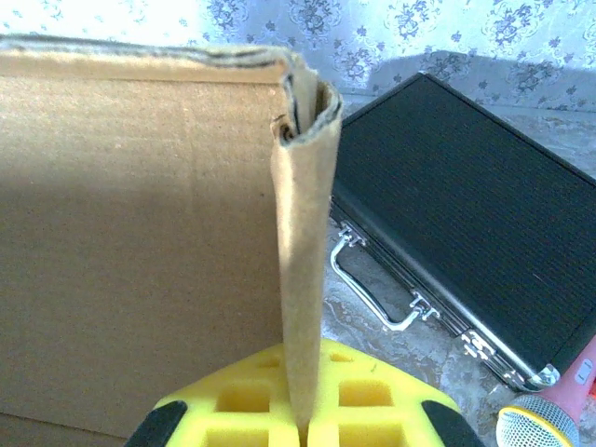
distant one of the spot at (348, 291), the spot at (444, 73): the spot at (444, 73)
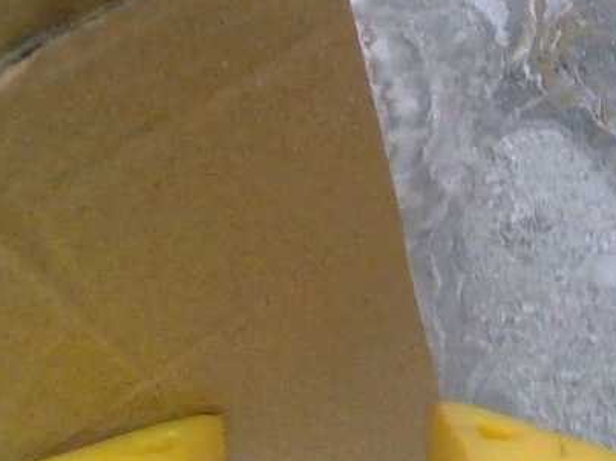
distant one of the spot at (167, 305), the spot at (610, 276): the spot at (610, 276)
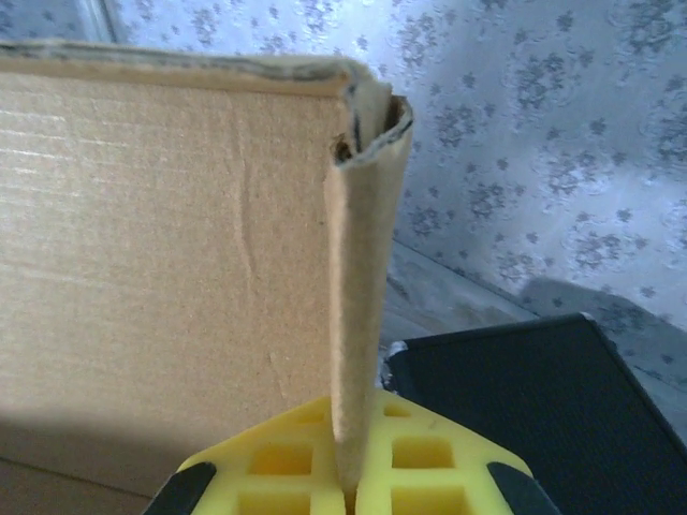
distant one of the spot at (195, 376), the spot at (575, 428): the spot at (575, 428)
